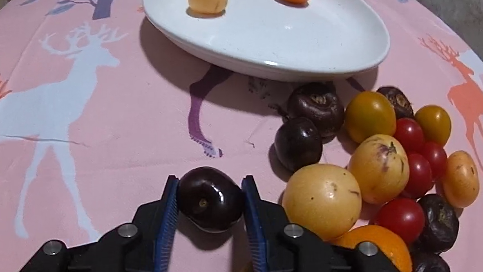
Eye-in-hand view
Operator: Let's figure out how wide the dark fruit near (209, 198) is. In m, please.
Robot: ~0.03 m
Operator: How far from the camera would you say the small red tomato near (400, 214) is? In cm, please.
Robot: ~10 cm
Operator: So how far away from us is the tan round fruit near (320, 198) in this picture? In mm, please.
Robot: ~104 mm
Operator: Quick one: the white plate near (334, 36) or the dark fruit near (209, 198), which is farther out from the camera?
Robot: the white plate
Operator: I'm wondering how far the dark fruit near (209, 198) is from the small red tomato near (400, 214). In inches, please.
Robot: ~4 in
